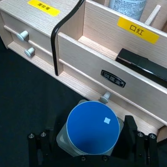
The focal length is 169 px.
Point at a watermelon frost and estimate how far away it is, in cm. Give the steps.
Position in the image: (92, 127)
Opposite edges: (66, 128), (119, 128)
Span in the image = 119 - 66 = 53 px
True span ≈ 5.3 cm
Depth = focal length × true span / span in the image = 169 × 5.3 / 53 = 16.9 cm
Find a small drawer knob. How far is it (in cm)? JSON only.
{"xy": [106, 96], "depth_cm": 22.2}
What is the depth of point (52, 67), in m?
0.265
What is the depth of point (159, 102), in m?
0.169
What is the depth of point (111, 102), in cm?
23.5
